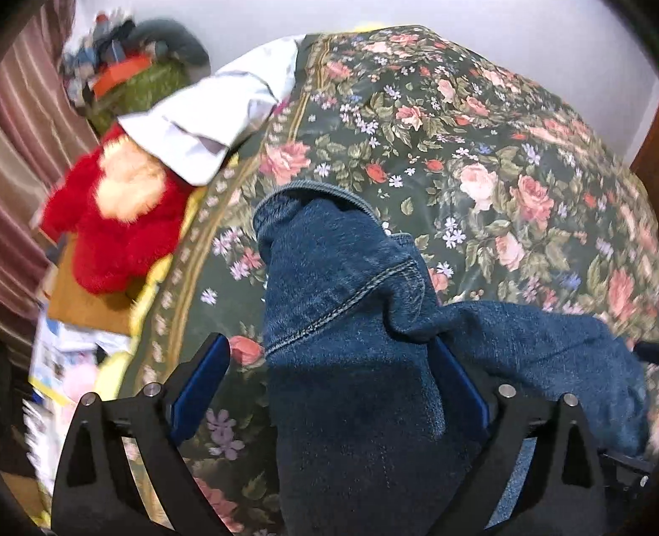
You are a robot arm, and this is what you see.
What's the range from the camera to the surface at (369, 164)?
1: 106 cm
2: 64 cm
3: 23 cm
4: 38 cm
3

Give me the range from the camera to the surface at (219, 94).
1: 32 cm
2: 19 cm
1

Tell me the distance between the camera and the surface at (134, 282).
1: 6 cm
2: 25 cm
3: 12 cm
2

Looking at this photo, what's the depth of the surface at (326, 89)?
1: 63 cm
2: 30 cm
2

